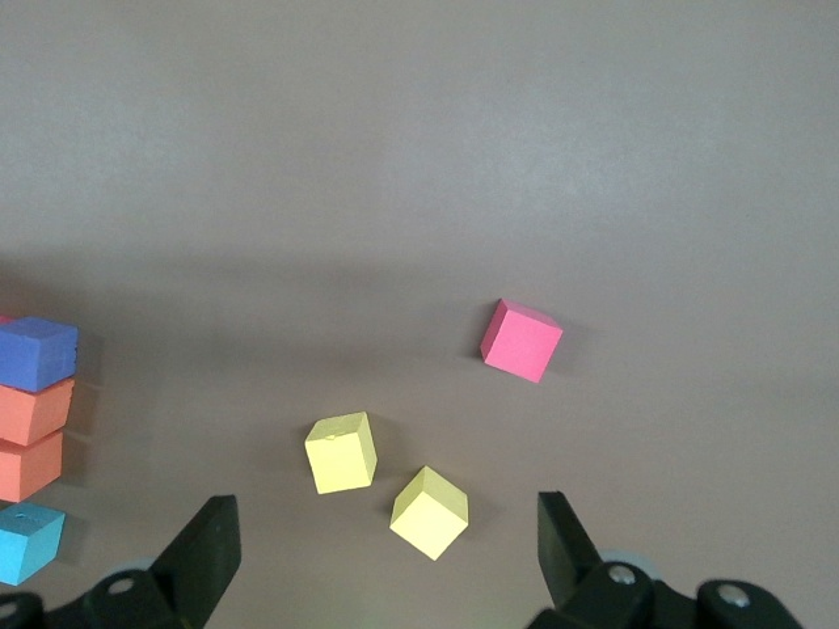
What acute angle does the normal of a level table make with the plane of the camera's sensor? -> roughly 78 degrees
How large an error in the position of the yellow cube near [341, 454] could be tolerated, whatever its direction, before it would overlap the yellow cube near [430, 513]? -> roughly 0.041 m
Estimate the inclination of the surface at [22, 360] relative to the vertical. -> roughly 85 degrees
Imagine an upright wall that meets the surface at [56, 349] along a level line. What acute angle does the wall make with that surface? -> roughly 2 degrees
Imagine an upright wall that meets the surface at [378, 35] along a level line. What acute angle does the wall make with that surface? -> roughly 90 degrees
